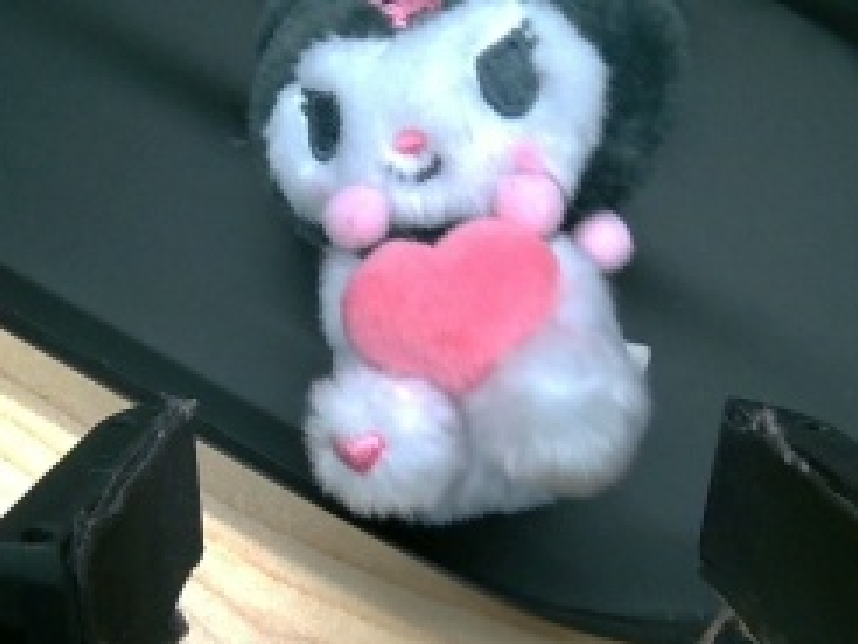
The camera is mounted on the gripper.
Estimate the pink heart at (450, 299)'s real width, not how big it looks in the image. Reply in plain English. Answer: The pink heart at (450, 299) has a width of 2.9 centimetres.
